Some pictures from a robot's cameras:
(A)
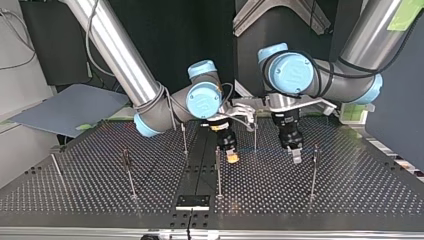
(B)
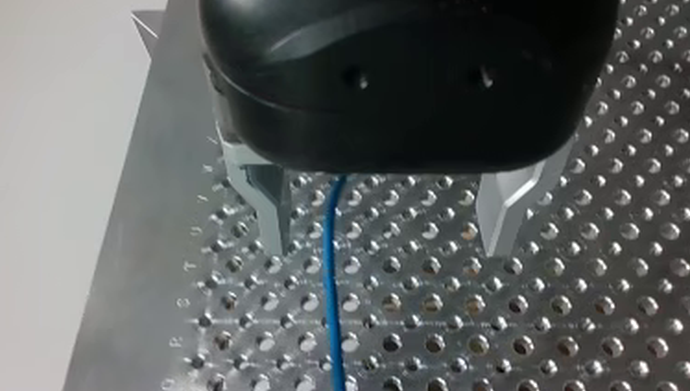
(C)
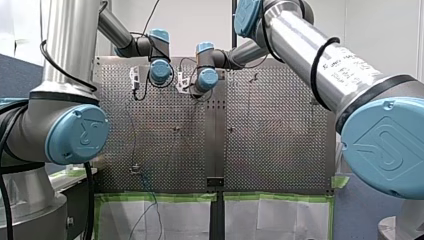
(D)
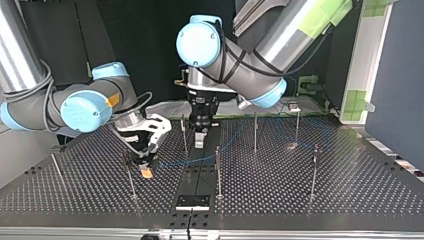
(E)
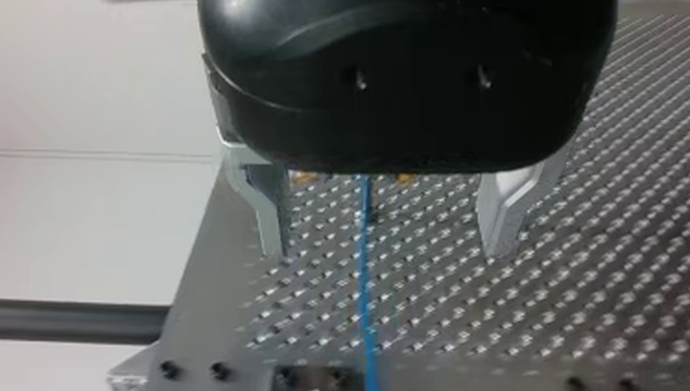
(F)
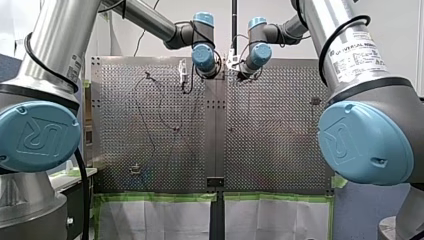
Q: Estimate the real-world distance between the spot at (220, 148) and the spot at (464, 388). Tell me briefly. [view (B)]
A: Straight line: 0.185 meters.
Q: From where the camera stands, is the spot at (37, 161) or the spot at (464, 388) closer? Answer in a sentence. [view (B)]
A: That's the spot at (464, 388).
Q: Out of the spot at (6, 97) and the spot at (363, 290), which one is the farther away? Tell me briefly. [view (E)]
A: Looks like the spot at (6, 97).
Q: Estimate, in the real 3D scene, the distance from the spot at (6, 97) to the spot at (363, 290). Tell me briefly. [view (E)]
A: Looks like 1.509 meters.
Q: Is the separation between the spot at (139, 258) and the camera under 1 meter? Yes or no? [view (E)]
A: no
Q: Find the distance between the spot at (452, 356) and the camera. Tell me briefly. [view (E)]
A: Looks like 0.351 meters.
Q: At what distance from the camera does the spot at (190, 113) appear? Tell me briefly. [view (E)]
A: Estimated at 1.554 meters.
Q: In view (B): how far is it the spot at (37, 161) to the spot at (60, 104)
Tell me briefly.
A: Close to 0.044 meters.
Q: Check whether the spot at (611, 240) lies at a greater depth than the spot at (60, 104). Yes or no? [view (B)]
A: no
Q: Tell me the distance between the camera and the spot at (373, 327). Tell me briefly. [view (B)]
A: Looks like 0.263 meters.
